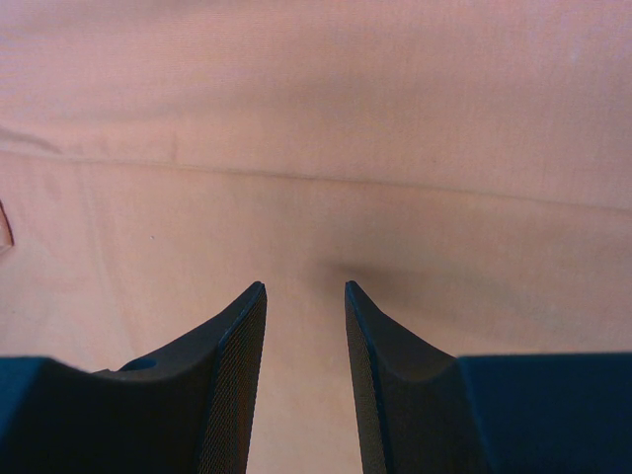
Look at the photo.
(1) What's the camera's distance to the surface at (271, 418), in millimetres? No need to be exact. Leave out the unit.
Solution: 210
(2) What's the camera's distance to the surface at (23, 118), in millimetres? No need to be exact. Leave out the unit.
Solution: 206
(3) What's the camera's distance to the surface at (93, 40), in millimetres? No need to be exact. Leave out the unit.
Solution: 177
(4) What's the camera's distance to the surface at (31, 227), in millimetres? No need to be exact. Leave out the unit.
Solution: 230
(5) What's the camera's distance to the surface at (247, 182), in millimetres? No need to be exact. Leave out the unit.
Solution: 172
